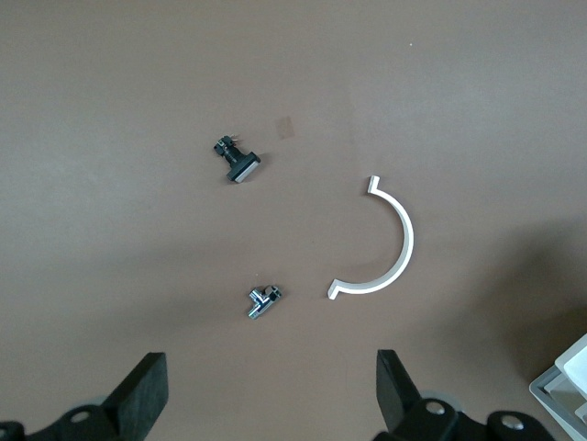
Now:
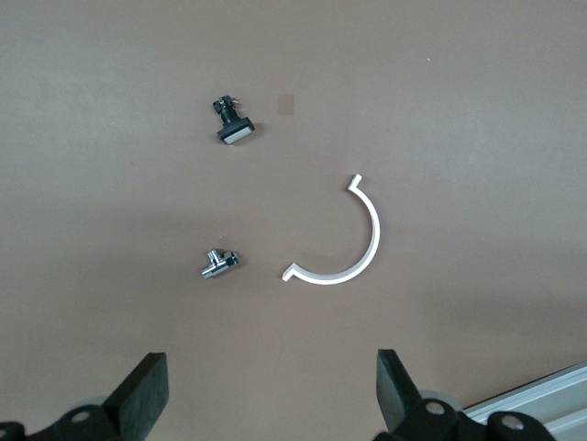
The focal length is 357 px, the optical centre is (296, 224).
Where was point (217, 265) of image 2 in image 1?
[262, 303]
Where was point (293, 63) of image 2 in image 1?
[280, 86]
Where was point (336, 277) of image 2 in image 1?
[380, 281]
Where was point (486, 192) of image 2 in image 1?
[503, 156]
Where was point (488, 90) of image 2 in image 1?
[477, 57]
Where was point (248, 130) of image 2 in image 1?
[255, 163]
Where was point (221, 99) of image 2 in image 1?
[221, 141]
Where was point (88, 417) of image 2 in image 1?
on the gripper
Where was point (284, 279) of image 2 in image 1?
[331, 298]
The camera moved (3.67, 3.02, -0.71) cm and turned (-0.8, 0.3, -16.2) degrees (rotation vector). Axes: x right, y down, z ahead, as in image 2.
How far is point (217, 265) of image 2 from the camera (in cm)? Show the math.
Same point in image 1: (262, 303)
Lens distortion: small
With the camera's turn undone = (262, 303) rotated by (0.8, -0.3, 16.2) degrees = (240, 285)
Shift in x = 240 - 217 = 23 px
Pixels from centre = 240 - 296 = -56 px
Depth = (focal length * move right - pixels from centre * move ahead) / shift = (357 * 3.67 - (-56) * (-0.71)) / 23 = (1310.19 - 39.76) / 23 = 1270.43 / 23 = 55.2 cm
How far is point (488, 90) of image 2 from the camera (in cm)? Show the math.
Same point in image 1: (477, 57)
Lens distortion: small
With the camera's turn undone = (477, 57) rotated by (0.8, -0.3, 16.2) degrees = (516, 109)
Shift in x = 516 - 488 = 28 px
Pixels from centre = 516 - 296 = 220 px
Depth = (focal length * move right - pixels from centre * move ahead) / shift = (357 * 3.67 - 220 * (-0.71)) / 28 = (1310.19 - (-156.2)) / 28 = 1466.39 / 28 = 52.4 cm
